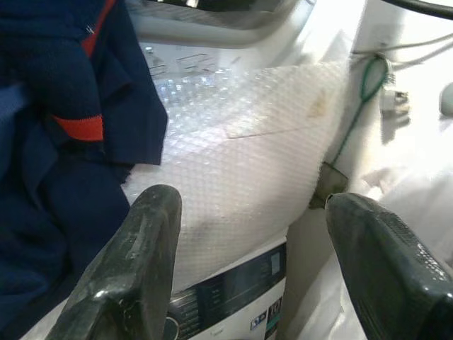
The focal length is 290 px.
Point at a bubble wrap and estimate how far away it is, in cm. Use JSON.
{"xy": [249, 134], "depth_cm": 32.7}
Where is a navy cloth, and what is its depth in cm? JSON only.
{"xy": [64, 203], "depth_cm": 20.5}
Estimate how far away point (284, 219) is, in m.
0.471
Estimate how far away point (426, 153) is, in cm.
40.7
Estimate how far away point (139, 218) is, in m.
0.072
